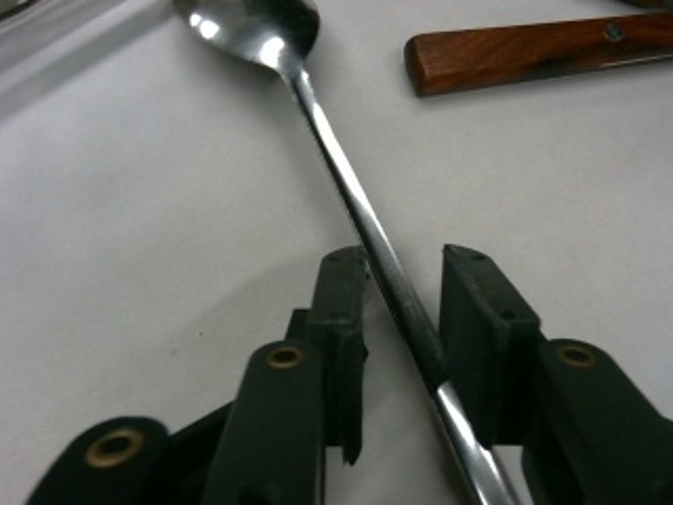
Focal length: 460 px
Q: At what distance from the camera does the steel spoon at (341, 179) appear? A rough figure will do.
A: About 12 cm.
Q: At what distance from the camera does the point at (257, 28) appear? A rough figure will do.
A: About 12 cm.
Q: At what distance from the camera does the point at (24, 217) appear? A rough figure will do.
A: About 12 cm.
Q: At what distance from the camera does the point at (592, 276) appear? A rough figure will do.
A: About 12 cm.
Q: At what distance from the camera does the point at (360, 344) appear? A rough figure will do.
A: About 7 cm.
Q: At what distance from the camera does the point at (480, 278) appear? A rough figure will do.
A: About 8 cm.
